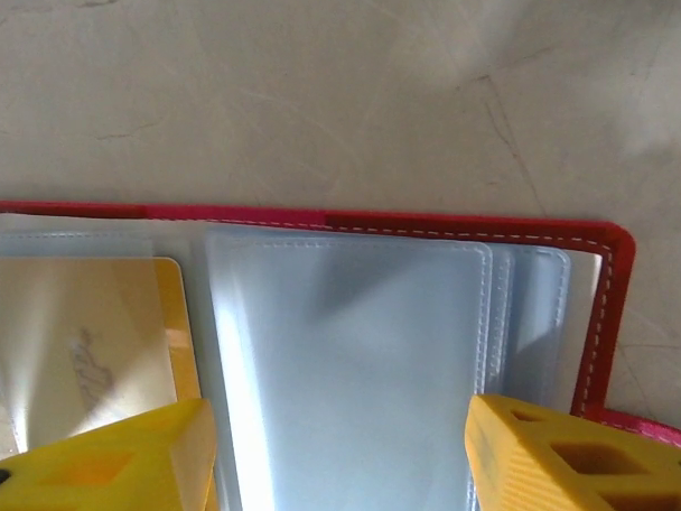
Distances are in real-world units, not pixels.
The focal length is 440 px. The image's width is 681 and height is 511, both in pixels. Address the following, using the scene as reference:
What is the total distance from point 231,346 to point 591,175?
8.4cm

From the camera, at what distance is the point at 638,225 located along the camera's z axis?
82 mm

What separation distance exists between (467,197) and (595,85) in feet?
0.093

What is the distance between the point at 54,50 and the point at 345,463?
4.66 inches

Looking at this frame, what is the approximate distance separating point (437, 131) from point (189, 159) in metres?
0.054

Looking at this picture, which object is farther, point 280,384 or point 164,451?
point 280,384

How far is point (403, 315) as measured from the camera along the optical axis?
9.4 centimetres

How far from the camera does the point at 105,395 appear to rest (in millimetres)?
114

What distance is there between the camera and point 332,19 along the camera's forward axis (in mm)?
82

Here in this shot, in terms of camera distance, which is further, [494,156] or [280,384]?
[280,384]

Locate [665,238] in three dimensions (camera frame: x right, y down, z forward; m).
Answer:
(0.060, -0.003, 0.082)

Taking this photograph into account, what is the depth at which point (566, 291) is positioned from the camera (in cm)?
8.6

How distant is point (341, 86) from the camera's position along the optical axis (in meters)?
0.086

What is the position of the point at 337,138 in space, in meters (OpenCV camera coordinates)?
(-0.001, -0.024, 0.089)

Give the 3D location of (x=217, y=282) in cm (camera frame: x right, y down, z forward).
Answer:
(-2.8, 0.6, 10.0)

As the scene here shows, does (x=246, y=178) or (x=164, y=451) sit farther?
(x=246, y=178)

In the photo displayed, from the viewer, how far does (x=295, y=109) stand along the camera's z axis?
0.089 m

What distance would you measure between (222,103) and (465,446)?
9.0cm

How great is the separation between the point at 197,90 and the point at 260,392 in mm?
71

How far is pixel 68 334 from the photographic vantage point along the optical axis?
4.32 inches

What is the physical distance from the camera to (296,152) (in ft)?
0.302

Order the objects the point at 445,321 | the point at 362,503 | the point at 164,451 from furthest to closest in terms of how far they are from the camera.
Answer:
the point at 362,503
the point at 445,321
the point at 164,451

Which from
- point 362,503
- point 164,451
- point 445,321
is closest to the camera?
point 164,451
